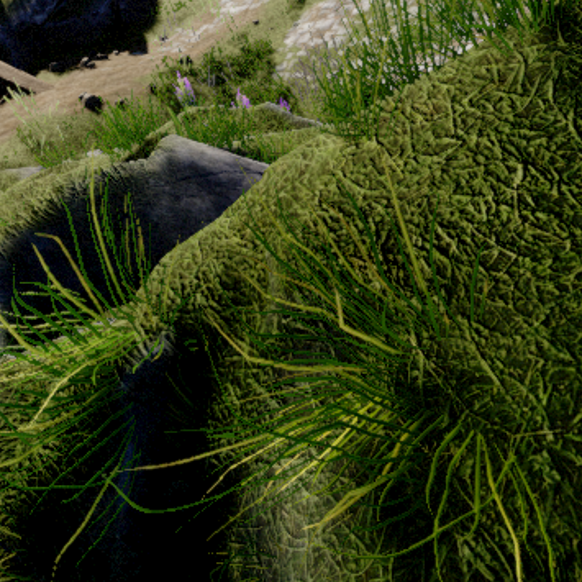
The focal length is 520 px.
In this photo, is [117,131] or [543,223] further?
[117,131]

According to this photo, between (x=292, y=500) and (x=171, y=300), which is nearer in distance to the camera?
(x=292, y=500)

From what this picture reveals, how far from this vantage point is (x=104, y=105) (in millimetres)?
11695

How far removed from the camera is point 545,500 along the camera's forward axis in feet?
3.90

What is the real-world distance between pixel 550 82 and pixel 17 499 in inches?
99.4

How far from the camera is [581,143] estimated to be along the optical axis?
1.53 metres

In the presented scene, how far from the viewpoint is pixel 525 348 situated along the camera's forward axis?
1.36 metres

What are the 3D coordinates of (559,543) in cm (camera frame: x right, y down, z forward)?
(63, 59, 115)

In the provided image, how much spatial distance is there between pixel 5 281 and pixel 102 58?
1165 centimetres

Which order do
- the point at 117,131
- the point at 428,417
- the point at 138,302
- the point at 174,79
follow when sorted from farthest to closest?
the point at 174,79
the point at 117,131
the point at 138,302
the point at 428,417

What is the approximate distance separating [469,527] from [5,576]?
204 centimetres

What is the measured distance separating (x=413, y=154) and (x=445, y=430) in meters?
0.97

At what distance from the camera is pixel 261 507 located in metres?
1.91

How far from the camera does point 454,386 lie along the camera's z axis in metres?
1.43

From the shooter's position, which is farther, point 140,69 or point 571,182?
point 140,69

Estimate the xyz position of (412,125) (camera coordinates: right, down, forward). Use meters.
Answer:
(0.45, -0.61, 1.90)

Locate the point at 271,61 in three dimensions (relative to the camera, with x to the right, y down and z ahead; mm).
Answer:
(-367, -5063, 11770)

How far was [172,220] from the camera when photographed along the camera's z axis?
467 cm

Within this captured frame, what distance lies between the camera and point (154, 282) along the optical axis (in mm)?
2439

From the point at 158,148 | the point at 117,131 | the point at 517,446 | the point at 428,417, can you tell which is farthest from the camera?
the point at 117,131

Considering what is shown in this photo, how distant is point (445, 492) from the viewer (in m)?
1.24

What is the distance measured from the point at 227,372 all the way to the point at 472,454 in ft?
3.81

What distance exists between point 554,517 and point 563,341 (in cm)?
44
